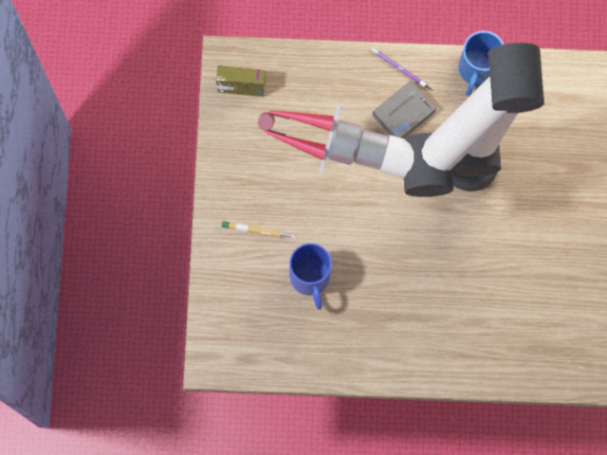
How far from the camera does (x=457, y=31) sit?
3.611m

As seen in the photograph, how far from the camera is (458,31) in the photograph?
3611 millimetres

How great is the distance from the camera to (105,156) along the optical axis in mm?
3540

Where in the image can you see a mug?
(477, 59)

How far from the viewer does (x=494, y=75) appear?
93.62 inches

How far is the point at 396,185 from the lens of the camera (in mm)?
2848

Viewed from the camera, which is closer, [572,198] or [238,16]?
[572,198]

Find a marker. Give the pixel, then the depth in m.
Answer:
(254,229), 2.817 m

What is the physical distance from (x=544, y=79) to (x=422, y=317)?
492mm

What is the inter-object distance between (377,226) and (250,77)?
344 millimetres

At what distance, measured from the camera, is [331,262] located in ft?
8.895

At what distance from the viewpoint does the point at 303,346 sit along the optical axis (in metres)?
2.781

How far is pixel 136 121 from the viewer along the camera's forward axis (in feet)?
11.675

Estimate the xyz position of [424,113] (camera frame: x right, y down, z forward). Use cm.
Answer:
(21.5, -20.3, 285.2)

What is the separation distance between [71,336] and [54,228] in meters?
0.245

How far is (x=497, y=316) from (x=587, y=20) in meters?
1.075

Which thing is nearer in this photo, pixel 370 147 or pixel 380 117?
pixel 370 147

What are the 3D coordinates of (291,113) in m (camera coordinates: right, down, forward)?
(-0.019, -0.181, 2.542)
